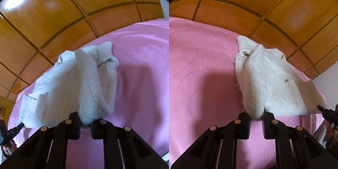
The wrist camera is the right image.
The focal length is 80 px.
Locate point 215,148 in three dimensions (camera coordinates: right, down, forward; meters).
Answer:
(-0.033, 0.053, 0.046)

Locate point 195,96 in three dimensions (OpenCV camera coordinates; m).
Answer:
(-0.104, 0.021, 0.114)

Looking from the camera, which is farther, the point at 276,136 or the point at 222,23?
the point at 222,23

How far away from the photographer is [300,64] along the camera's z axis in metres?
0.71

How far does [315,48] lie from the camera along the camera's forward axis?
0.52 meters

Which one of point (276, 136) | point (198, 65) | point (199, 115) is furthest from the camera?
point (198, 65)

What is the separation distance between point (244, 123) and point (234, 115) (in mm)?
70

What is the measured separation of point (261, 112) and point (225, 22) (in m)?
0.48

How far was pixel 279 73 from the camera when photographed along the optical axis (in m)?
0.31

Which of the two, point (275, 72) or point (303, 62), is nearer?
point (275, 72)

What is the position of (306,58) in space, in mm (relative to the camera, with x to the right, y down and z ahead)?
(529, -263, 639)

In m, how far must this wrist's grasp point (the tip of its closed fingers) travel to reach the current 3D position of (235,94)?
0.06

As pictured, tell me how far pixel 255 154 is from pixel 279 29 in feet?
1.94

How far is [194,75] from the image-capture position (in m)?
0.13

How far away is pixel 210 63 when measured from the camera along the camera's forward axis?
171mm

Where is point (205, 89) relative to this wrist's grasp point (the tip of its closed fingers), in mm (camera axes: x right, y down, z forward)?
(-96, -29, 4)

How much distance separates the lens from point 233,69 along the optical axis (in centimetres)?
20.2

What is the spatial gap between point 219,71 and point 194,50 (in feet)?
0.36

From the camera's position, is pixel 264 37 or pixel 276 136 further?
pixel 264 37

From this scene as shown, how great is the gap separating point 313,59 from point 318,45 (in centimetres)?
18.4

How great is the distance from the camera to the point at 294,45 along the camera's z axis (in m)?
0.51

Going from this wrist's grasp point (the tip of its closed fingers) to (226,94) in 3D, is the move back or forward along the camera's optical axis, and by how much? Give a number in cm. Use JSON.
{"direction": "forward", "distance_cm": 2.4}

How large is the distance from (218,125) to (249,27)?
19.24 inches

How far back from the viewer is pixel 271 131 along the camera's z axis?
6.5 cm

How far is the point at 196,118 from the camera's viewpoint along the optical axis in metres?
0.10

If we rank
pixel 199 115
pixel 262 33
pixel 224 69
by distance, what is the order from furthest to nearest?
pixel 262 33 → pixel 224 69 → pixel 199 115

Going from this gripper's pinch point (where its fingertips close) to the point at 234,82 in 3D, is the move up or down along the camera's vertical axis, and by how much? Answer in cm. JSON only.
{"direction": "up", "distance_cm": 4.4}
